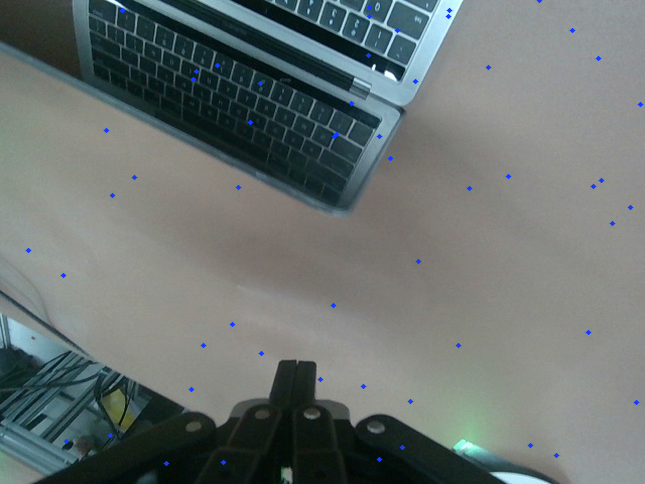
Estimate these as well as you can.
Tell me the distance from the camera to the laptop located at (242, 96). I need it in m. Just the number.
0.332
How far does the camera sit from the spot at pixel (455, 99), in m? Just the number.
0.298
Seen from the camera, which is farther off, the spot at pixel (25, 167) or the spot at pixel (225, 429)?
spot at pixel (25, 167)
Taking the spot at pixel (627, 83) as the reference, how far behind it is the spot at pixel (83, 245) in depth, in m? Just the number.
0.236
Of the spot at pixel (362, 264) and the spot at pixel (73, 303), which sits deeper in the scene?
spot at pixel (73, 303)
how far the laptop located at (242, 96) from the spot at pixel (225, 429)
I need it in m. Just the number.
0.285
